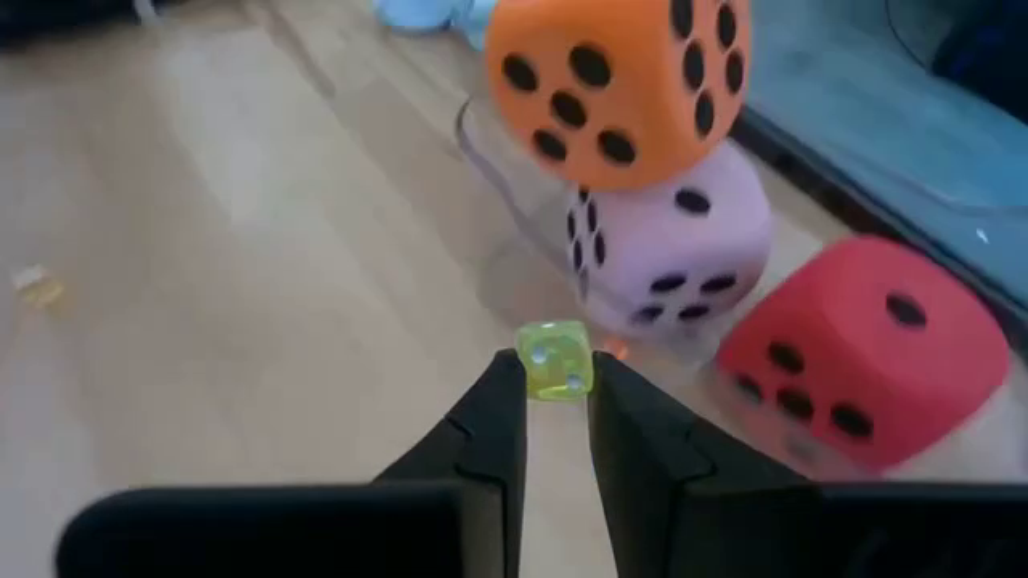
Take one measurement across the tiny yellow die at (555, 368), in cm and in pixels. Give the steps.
Physical size ≈ 1.6 cm
Endpoints: (551, 322), (558, 401)
Size in pixels = sqrt((558 - 551)^2 + (401 - 322)^2) = 79 px
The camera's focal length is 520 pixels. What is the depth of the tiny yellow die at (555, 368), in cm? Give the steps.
Distance = focal length * physical size / size in pixels = 520 * 1.6 / 79 = 10.5 cm
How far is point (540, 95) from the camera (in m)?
0.201
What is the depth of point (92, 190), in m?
0.300
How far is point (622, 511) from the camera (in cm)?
8.2
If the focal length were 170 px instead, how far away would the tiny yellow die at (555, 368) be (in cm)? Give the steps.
Distance = focal length * physical size / size in pixels = 170 * 1.6 / 79 = 3.4 cm
